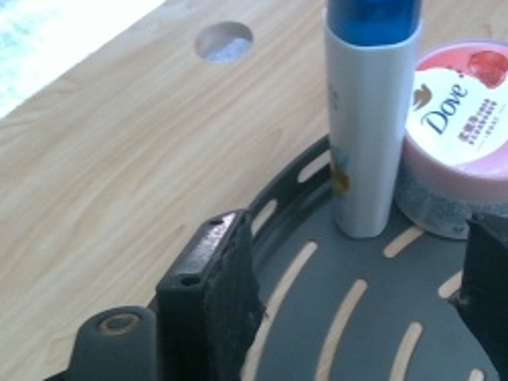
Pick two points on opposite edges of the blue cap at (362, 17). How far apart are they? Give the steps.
Physical span ≈ 3.0 cm
Opposite edges: (326, 17), (417, 17)
Span in pixels = 417 - 326 = 91 px
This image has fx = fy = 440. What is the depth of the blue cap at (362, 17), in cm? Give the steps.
Distance = focal length · physical span / span in pixels = 440 · 3.0 / 91 = 14.5 cm
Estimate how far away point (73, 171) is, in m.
0.318
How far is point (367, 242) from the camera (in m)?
0.277
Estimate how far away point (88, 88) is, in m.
0.356
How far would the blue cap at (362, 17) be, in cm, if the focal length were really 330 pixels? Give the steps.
Distance = focal length · physical span / span in pixels = 330 · 3.0 / 91 = 10.9 cm
